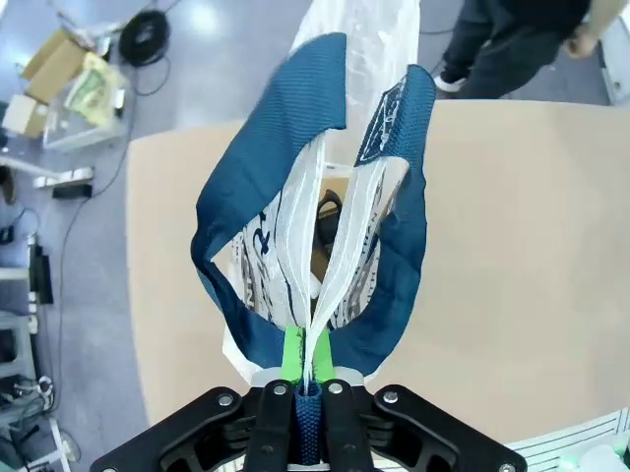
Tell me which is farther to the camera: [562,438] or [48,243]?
[48,243]

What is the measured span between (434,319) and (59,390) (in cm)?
212.9

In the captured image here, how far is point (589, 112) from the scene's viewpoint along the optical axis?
48.6cm

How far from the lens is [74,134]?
1.64m

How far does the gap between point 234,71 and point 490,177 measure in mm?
1466

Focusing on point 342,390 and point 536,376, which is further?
point 536,376

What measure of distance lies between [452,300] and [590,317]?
0.27 meters

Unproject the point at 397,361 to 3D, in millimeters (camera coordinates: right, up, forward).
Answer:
(127, -185, 517)

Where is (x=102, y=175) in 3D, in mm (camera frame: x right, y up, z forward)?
(-1111, 344, 1623)

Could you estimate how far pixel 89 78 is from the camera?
1.36 metres

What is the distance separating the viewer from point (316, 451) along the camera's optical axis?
9.4cm

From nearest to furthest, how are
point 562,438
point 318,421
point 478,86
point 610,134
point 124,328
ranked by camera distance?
1. point 318,421
2. point 610,134
3. point 562,438
4. point 478,86
5. point 124,328

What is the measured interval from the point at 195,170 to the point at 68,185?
5.197 ft

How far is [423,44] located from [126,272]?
177.9cm

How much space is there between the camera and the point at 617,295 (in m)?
0.46

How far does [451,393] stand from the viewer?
0.50m

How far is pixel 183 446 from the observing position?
8.0cm

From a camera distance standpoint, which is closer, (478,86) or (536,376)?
(536,376)

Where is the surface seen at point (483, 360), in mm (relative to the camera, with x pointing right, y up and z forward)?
(266, -188, 496)

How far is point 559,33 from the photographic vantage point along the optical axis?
61.1 centimetres

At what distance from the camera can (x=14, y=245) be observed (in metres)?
1.74

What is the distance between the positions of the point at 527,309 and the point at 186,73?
1807 millimetres

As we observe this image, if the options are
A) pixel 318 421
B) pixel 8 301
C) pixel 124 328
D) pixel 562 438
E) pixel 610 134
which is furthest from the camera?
pixel 8 301
